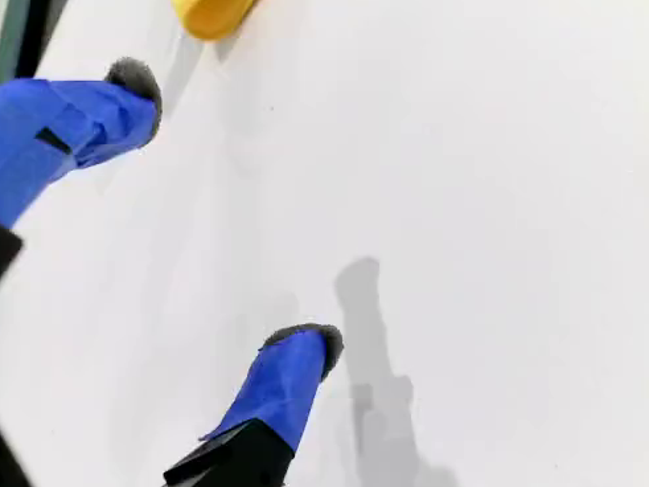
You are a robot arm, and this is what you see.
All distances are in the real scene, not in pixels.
Operator: what is distance between point (538, 142) and point (559, 320)
Robot: 0.045 metres
Operator: what is distance between point (205, 68) and point (102, 302)
Robot: 0.144 metres
Operator: what is distance between point (146, 426) and point (144, 242)
Robot: 0.094 metres
